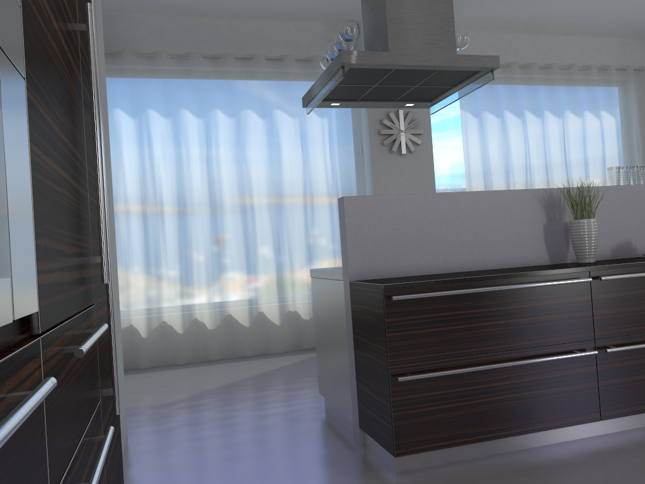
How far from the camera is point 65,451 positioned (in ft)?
3.79

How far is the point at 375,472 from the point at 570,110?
230 inches

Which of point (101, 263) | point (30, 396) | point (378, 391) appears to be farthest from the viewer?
point (378, 391)

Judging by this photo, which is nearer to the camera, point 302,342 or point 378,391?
point 378,391

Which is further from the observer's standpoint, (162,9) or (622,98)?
(622,98)

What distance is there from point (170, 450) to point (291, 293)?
2936 millimetres

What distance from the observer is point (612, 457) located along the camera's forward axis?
2.53 meters

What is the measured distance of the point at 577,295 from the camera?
274 cm

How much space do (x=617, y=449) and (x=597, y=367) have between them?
0.38 metres

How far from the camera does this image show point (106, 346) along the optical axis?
6.62 feet

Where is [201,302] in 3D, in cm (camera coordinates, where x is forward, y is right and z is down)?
(560, -122, 60)

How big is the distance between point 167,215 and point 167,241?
10.1 inches

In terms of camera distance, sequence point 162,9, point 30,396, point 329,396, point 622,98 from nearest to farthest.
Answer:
point 30,396 < point 329,396 < point 162,9 < point 622,98

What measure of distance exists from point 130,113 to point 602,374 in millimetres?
4633

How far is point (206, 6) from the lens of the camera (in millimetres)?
5491

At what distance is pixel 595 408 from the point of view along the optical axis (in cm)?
275

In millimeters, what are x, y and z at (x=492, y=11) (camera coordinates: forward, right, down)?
(6078, 1847, -2505)

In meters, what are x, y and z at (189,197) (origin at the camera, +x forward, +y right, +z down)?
(5.62, -1.33, -0.45)

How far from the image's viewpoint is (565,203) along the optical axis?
331 cm

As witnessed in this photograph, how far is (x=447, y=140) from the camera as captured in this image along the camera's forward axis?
6628 millimetres

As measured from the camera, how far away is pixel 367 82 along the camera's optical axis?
3454mm

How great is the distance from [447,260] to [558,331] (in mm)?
675

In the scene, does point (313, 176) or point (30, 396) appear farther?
point (313, 176)
